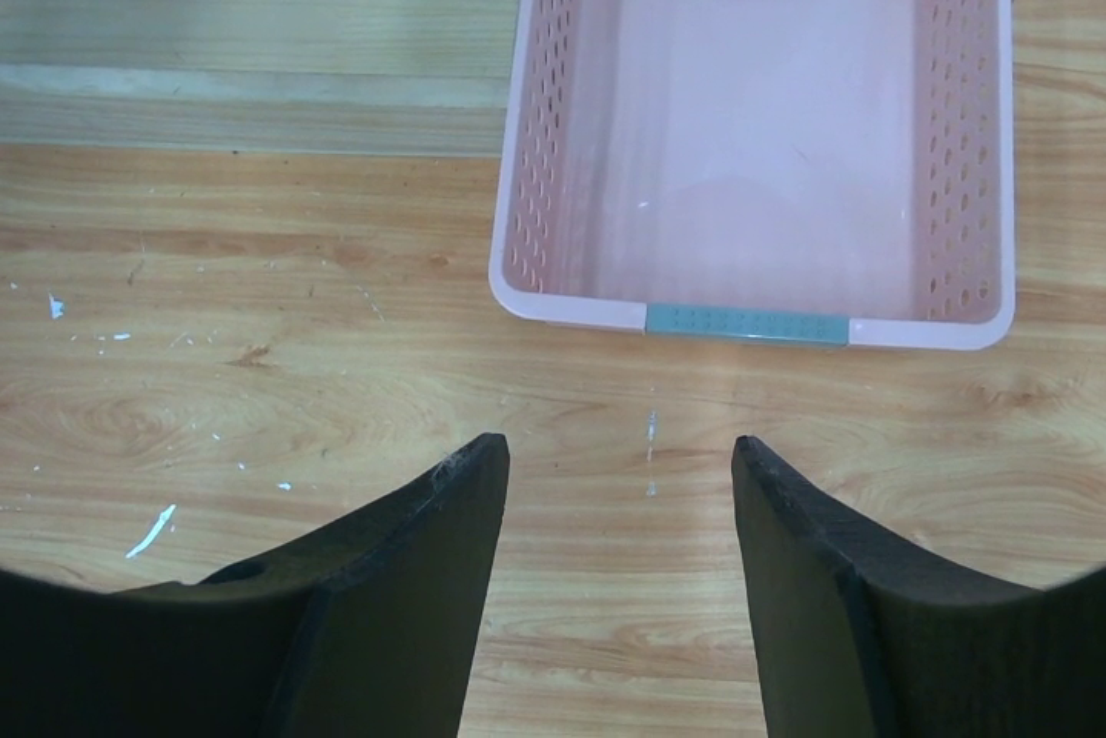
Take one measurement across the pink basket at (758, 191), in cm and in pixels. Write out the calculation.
Actual size: about 20.8 cm
Opposite edges: (501, 174), (1013, 174)
Size in the image = 1013 - 501 = 512 px
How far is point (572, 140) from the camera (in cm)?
36.0
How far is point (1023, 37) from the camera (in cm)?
36.6
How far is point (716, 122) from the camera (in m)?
0.36
